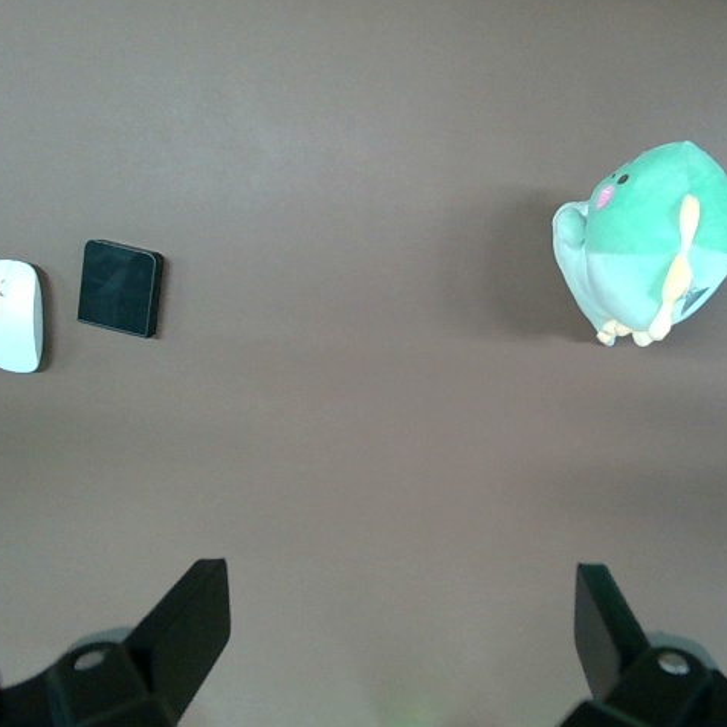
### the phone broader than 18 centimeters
no

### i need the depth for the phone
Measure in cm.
about 57.3 centimeters

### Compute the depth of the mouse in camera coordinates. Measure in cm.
about 57.7 centimeters

